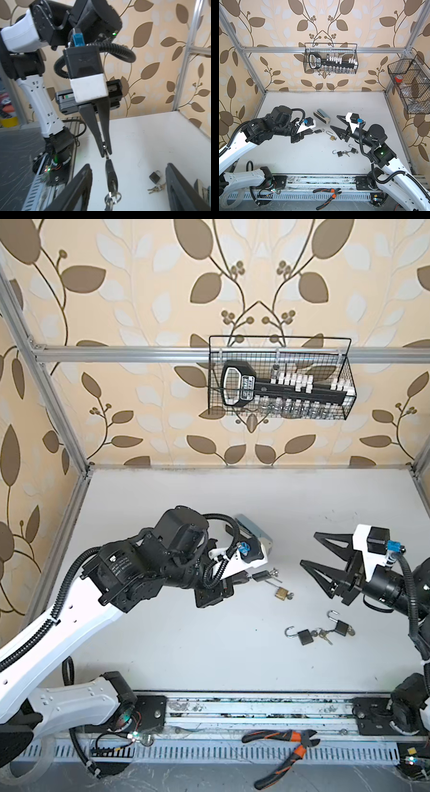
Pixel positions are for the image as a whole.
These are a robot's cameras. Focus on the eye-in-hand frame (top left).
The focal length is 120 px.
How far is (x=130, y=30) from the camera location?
0.635m

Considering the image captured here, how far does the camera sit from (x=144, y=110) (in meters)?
0.873

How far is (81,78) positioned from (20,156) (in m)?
0.631

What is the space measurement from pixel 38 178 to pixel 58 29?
48.7 cm

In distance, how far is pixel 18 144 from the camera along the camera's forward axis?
658 millimetres

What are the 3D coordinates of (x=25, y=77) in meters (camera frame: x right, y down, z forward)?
(-0.235, -0.080, 0.415)

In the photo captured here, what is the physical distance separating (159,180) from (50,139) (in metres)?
0.420

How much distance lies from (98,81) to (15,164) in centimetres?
61.6

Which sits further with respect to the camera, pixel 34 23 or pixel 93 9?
pixel 34 23

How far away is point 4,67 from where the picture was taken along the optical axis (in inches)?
15.57

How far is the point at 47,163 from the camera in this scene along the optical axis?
521 mm

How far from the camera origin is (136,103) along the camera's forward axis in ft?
2.751

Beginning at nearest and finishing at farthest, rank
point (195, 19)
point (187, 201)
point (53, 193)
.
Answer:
1. point (187, 201)
2. point (53, 193)
3. point (195, 19)

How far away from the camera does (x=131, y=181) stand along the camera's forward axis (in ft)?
1.435

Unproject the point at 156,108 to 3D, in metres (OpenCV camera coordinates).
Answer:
(0.403, 0.020, 0.875)

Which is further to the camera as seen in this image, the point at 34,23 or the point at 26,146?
the point at 26,146

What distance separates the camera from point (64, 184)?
46.6 cm
